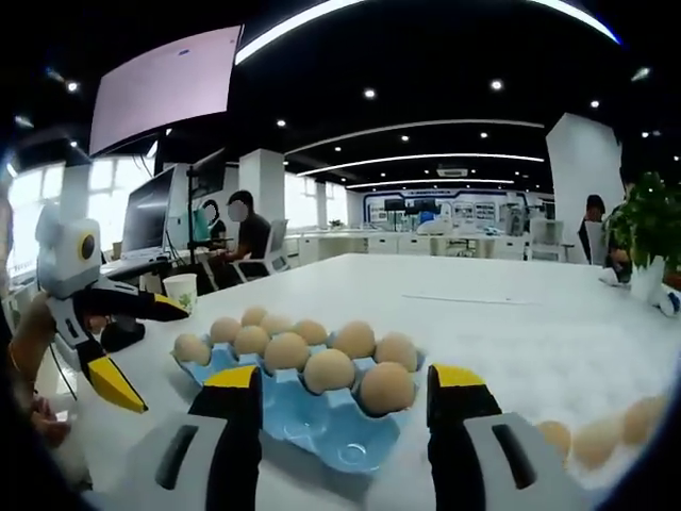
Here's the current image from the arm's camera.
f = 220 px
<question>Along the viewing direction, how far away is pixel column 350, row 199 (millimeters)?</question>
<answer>5820 millimeters</answer>
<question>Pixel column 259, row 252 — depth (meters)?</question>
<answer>1.916 meters</answer>
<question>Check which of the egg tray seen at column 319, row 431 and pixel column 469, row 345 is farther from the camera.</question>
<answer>pixel column 469, row 345</answer>
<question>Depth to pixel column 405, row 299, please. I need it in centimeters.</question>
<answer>44.9 centimeters</answer>
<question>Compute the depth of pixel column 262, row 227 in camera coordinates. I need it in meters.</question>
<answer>1.896 meters</answer>
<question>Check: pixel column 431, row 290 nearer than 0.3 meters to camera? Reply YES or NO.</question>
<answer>NO</answer>
